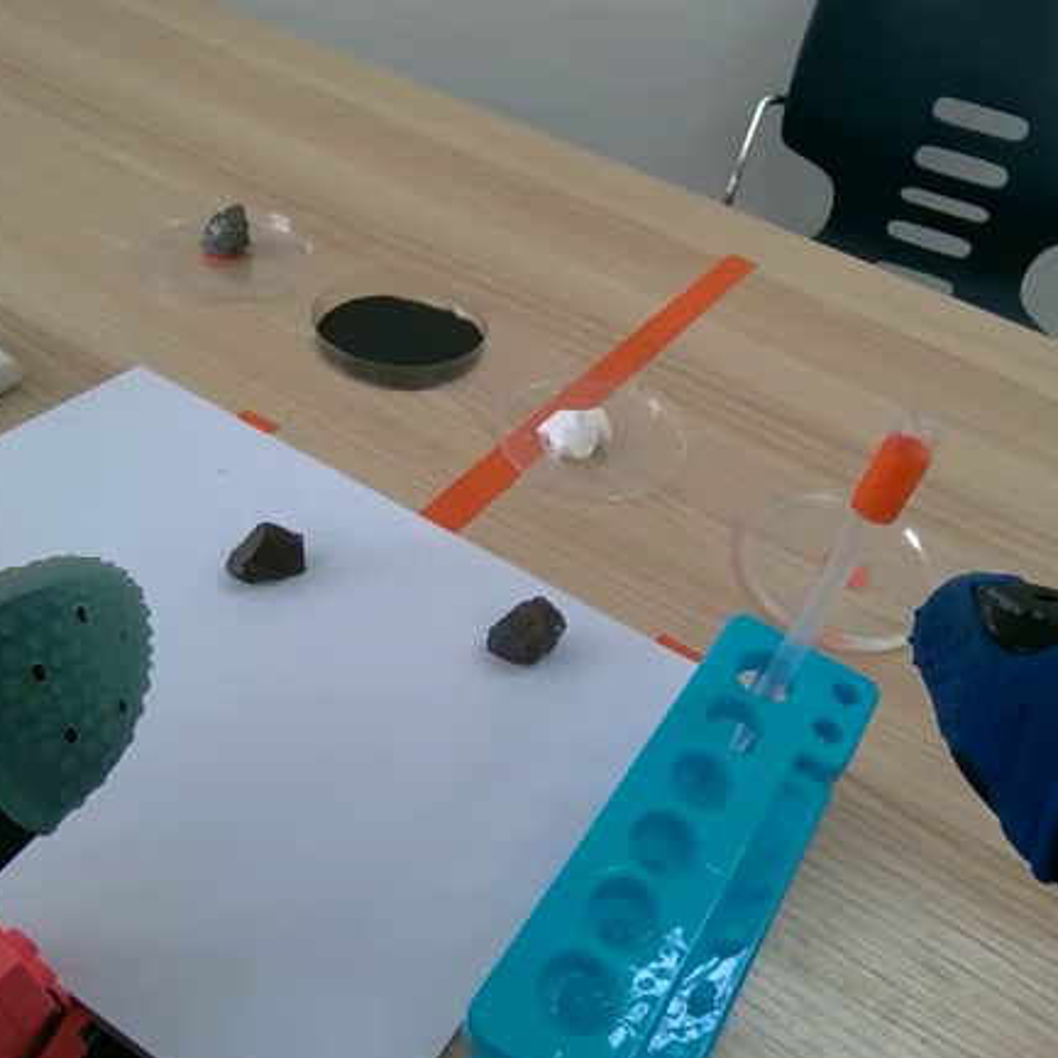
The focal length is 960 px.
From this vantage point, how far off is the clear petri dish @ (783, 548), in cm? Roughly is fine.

44

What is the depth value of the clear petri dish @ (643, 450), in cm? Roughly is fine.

47

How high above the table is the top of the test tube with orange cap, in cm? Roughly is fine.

16

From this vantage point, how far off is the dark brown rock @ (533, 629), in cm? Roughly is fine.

36

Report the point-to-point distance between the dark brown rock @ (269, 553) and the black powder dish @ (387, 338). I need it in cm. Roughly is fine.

17

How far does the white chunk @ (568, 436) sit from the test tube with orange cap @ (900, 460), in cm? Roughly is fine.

24

